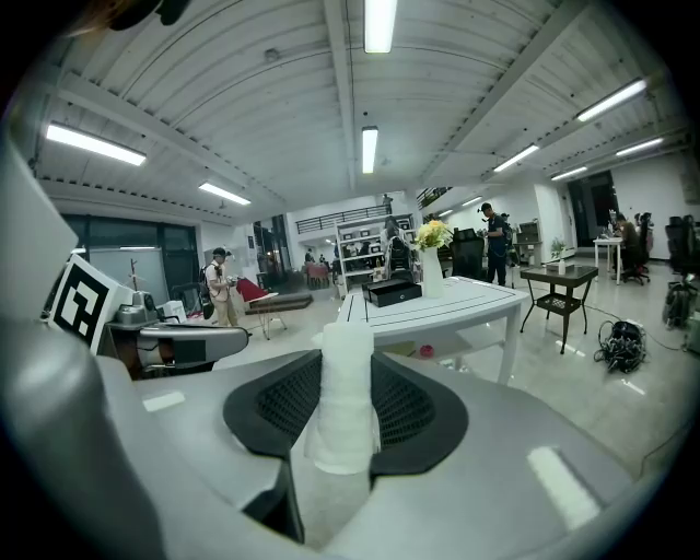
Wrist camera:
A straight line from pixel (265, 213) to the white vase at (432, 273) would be 5.00 m long.
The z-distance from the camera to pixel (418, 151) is 2.64 m.
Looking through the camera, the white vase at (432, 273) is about 0.70 m away.
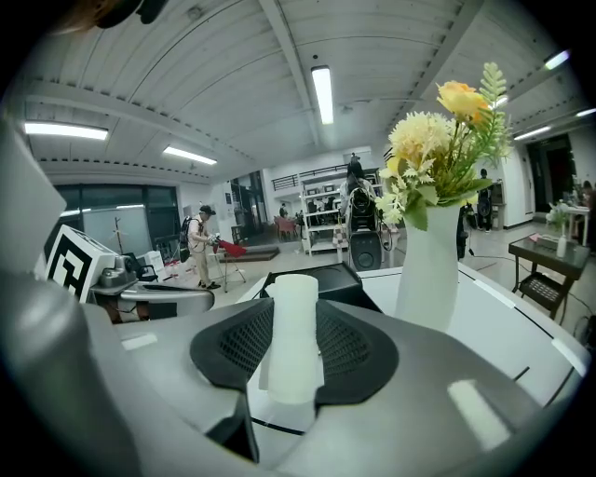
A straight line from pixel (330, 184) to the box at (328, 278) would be 3.12 m long.
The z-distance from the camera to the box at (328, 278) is 0.35 m.
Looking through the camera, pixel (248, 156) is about 3.54 m away.
